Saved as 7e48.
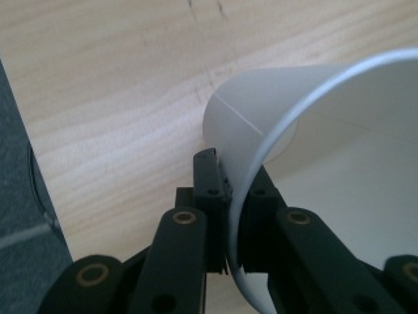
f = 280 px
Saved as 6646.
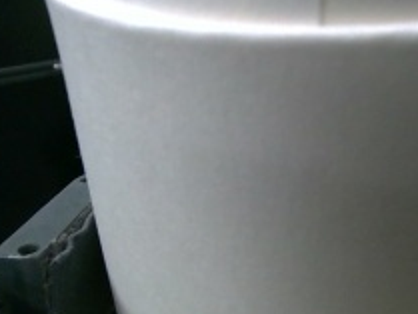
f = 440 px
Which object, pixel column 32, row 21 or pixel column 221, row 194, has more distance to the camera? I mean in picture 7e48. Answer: Pixel column 32, row 21
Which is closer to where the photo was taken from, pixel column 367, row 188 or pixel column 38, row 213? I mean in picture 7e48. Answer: Pixel column 367, row 188
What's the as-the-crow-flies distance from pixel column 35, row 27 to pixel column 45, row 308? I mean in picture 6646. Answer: About 126.7 centimeters
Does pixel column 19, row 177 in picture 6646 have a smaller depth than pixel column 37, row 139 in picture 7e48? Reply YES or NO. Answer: NO
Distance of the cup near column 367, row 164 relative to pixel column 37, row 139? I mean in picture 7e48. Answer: About 21.4 centimeters
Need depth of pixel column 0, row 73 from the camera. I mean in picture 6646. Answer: About 117.7 centimeters
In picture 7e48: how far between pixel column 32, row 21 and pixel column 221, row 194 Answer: About 21.5 centimeters
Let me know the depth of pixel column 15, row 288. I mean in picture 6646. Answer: About 6.9 centimeters
